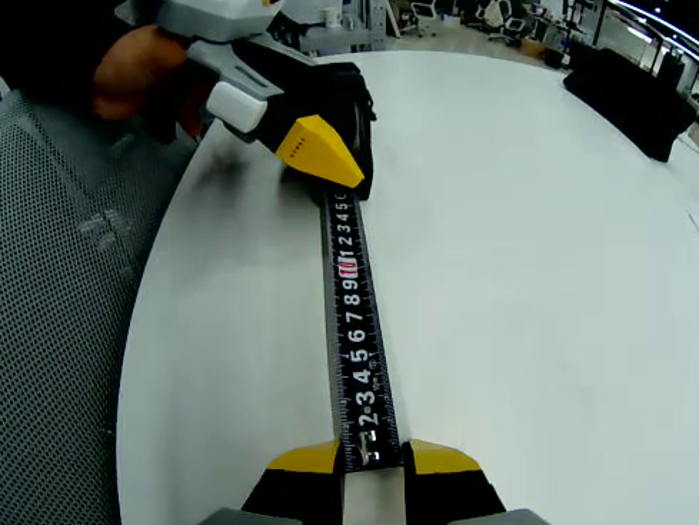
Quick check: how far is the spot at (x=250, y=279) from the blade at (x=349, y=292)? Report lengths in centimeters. Estimated: 6.6 centimeters.
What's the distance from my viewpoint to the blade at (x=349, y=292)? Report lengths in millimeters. 150 millimeters, roughly.
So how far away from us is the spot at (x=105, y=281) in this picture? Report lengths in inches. The depth is 7.1 inches.
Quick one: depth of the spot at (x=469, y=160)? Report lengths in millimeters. 232 millimeters, roughly.
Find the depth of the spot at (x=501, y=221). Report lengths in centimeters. 18.9 centimeters from the camera.
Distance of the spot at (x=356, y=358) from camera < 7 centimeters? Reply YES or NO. NO.
